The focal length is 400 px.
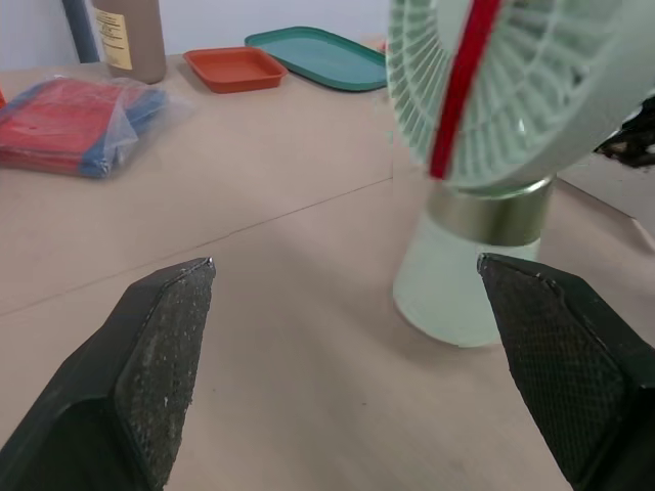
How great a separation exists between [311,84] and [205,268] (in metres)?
0.523

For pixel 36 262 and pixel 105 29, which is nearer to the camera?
pixel 36 262

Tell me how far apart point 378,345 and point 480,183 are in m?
0.131

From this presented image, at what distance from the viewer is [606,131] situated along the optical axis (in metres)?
0.126

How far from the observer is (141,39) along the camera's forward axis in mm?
455

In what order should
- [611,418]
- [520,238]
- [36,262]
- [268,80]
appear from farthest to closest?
[268,80], [36,262], [520,238], [611,418]

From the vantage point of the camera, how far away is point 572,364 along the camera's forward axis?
0.219ft

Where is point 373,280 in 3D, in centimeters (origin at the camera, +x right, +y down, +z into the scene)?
(3.3, 2.8, 29.5)

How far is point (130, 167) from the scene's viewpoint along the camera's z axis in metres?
0.369

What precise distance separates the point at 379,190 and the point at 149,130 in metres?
0.247

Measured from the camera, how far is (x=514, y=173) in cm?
14.5

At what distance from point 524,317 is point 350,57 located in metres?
0.638

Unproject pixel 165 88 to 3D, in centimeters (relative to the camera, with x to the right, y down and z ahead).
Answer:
(-20.2, -19.2, 50.2)

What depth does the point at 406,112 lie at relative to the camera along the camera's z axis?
0.196 m

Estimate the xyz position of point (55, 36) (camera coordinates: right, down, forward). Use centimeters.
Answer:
(-39.2, -29.7, 58.1)

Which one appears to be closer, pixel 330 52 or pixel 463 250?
pixel 463 250

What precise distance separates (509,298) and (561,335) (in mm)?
19

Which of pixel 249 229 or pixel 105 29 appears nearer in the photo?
pixel 249 229

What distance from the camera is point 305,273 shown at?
0.961ft

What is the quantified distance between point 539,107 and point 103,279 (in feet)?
0.879

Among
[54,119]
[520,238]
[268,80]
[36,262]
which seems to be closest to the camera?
[520,238]

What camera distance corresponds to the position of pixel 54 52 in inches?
23.29

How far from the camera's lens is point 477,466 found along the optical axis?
0.204m
